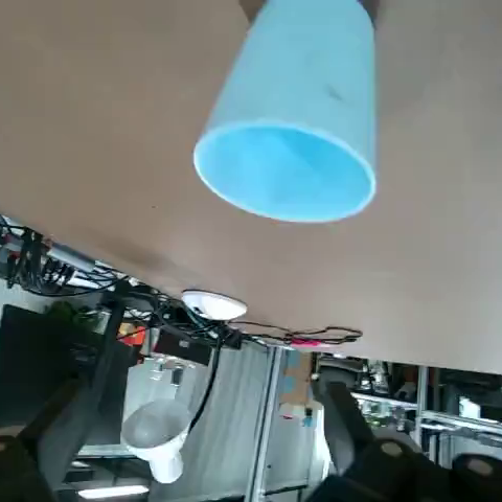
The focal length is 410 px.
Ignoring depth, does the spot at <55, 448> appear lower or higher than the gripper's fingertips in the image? lower
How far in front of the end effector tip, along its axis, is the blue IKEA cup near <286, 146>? 5.6 centimeters
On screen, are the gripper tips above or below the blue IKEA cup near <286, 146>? below
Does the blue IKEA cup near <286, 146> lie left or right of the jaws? right
